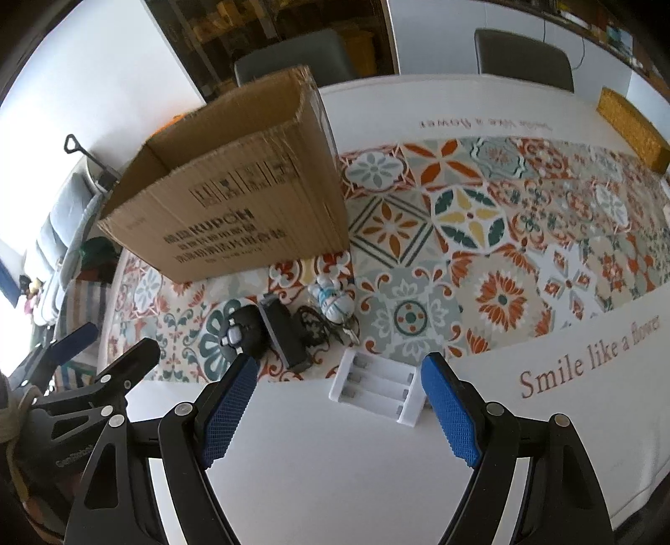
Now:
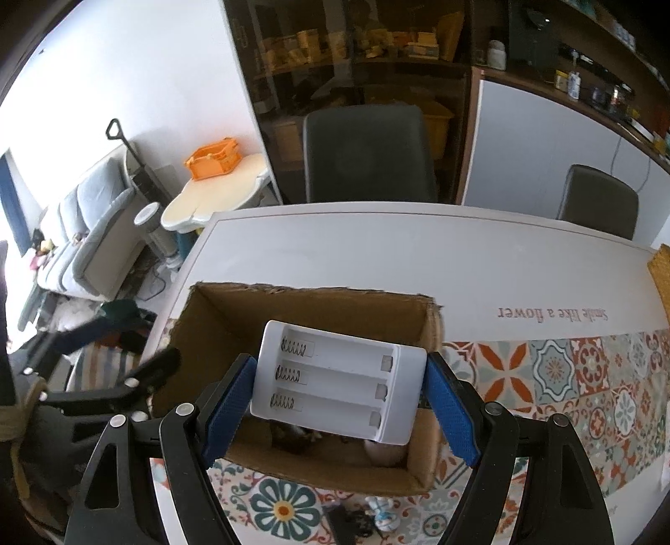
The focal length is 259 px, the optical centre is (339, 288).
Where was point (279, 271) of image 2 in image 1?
hidden
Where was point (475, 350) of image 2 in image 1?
[401, 148]
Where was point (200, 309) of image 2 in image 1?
[147, 160]
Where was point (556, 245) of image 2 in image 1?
[477, 87]
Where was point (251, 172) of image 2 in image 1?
hidden
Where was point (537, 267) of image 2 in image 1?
[458, 98]
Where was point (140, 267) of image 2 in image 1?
hidden
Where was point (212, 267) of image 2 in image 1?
hidden
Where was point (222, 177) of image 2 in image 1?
hidden
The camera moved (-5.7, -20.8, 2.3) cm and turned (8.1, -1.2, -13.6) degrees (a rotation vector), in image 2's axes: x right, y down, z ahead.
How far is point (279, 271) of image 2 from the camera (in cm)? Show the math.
Same point in image 1: hidden, so can't triangulate
Estimated depth ≈ 43.9 cm
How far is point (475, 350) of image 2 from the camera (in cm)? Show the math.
Same point in image 1: (401, 148)
Lens distortion: too large to triangulate
Estimated depth ≈ 31.4 cm
